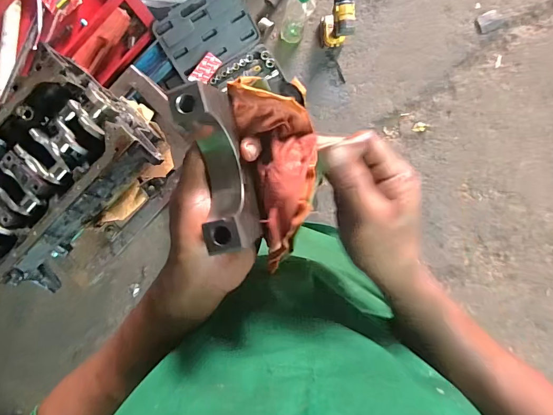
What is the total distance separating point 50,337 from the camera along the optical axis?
1.748 m

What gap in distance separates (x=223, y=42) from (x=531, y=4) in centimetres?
113.9

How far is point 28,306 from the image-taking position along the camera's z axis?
1.681 meters

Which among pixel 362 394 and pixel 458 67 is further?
pixel 458 67

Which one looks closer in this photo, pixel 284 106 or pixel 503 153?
pixel 284 106

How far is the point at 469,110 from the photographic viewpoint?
1488 millimetres

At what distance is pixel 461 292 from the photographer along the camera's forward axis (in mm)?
1580

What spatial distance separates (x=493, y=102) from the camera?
1.477 meters

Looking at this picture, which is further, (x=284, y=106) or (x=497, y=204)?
(x=497, y=204)

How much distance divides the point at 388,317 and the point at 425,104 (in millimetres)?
1284

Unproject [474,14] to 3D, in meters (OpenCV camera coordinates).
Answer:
(0.721, -0.724, 1.435)

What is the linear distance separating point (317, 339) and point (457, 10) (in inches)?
60.47

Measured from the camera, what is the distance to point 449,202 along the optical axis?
1538mm

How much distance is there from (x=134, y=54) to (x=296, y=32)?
617 mm

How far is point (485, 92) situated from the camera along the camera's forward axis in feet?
4.830

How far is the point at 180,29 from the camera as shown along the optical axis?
125.8cm

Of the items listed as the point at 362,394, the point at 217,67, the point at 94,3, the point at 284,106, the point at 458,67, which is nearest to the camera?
the point at 362,394

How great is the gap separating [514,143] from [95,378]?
5.313 ft

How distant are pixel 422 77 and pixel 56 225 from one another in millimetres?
1349

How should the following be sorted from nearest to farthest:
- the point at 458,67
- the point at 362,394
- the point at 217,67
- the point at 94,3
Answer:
the point at 362,394, the point at 94,3, the point at 217,67, the point at 458,67

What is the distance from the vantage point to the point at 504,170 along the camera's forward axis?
59.85 inches

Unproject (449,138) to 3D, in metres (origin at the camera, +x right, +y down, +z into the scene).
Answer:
(0.633, -0.267, 1.487)

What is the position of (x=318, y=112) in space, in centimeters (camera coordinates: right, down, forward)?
(15.4, -37.1, 143.8)
